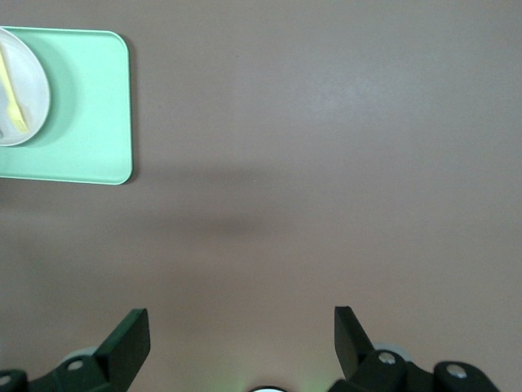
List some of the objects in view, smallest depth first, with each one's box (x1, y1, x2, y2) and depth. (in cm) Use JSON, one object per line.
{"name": "white plate", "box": [0, 28, 51, 146], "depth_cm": 56.2}
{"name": "mint green tray", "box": [0, 27, 132, 185], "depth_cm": 57.9}

